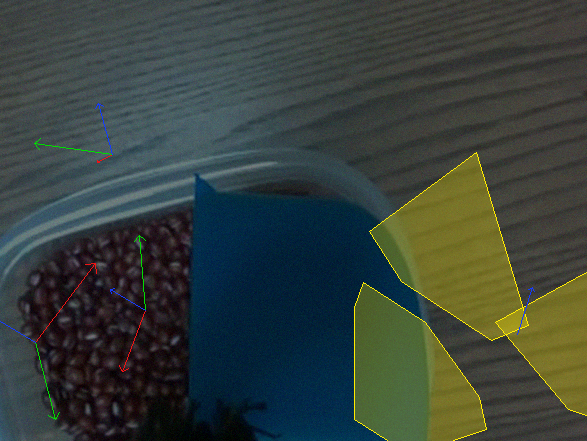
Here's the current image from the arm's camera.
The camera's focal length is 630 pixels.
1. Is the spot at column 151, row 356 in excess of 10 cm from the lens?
yes
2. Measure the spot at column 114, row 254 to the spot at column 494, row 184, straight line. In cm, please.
roughly 17.5 cm
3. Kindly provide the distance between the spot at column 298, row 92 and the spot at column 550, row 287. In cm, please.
roughly 14.6 cm
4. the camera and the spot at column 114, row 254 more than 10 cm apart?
yes
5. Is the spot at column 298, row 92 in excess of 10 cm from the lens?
yes
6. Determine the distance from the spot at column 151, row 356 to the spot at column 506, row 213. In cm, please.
roughly 17.3 cm
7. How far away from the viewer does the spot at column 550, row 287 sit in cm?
roughly 30.8 cm
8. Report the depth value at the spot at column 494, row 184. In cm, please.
roughly 30.4 cm
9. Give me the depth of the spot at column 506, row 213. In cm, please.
roughly 30.5 cm
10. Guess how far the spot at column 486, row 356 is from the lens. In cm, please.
roughly 30.5 cm
